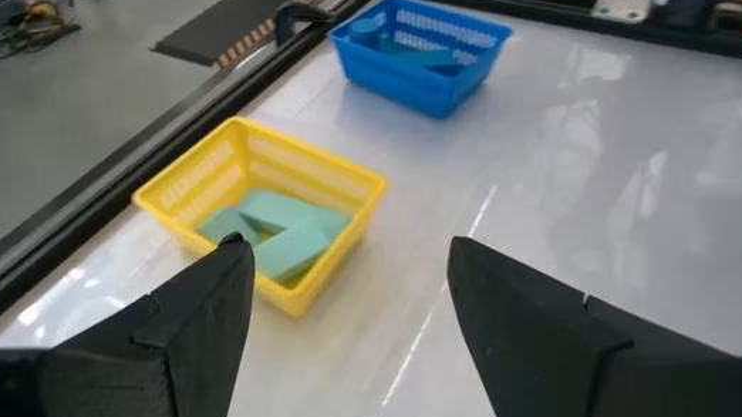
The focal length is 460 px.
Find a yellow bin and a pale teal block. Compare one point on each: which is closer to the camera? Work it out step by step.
Yellow bin: at (245, 157), depth ≈ 40.0 cm
Pale teal block: at (226, 221), depth ≈ 35.2 cm
Depths: 35.2 < 40.0
Answer: pale teal block
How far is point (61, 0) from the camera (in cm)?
296.4
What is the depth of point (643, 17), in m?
0.513
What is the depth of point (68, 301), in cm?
34.5
